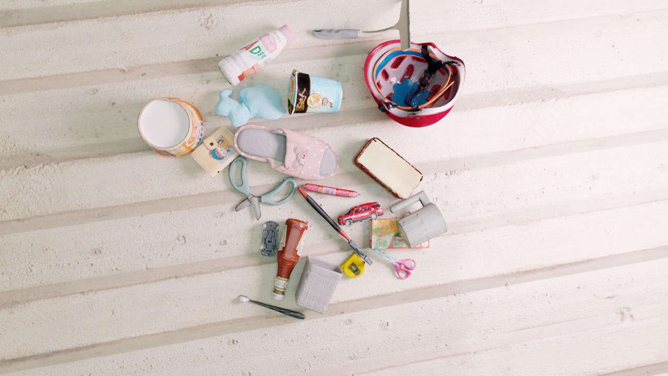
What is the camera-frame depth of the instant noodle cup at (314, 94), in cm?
118.0
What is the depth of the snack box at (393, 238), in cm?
125.7
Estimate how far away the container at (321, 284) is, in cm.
120.6
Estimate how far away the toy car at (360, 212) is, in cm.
123.0
